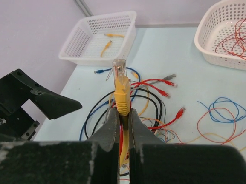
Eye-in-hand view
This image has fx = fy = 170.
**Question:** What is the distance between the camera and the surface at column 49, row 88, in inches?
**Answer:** 32.5

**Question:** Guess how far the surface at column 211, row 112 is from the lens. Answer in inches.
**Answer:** 19.0

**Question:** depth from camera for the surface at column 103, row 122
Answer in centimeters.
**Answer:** 62.8

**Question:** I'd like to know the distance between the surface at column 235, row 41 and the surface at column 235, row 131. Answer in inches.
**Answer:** 12.3

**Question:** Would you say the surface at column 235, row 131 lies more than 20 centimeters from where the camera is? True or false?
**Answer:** True.

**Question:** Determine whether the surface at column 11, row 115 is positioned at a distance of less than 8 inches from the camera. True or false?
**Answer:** False.

